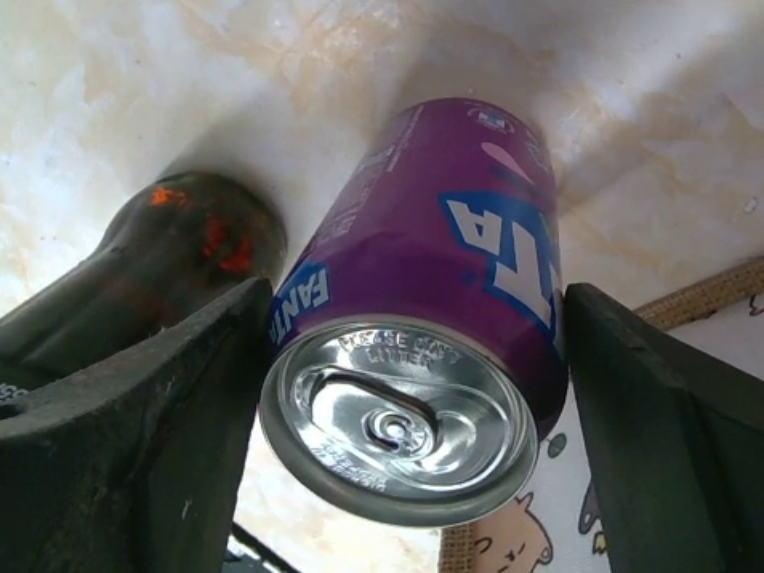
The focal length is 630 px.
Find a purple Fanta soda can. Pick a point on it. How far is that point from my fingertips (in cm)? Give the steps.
Where the fingertips would meet: at (421, 281), depth ≈ 14.9 cm
Purple Fanta soda can: at (414, 394), depth ≈ 11.5 cm
Ahead = object depth - fingertip depth = 11.5 - 14.9 = -3.4 cm
Right of the fingertips ≈ -0.1 cm
Down from the fingertips ≈ 1.6 cm
Distance = √(ahead² + right² + down²) = √((-3.4)² + (-0.1)² + 1.6²) = 3.8 cm
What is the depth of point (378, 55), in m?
0.20
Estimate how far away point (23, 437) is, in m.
0.06
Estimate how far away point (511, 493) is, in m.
0.12
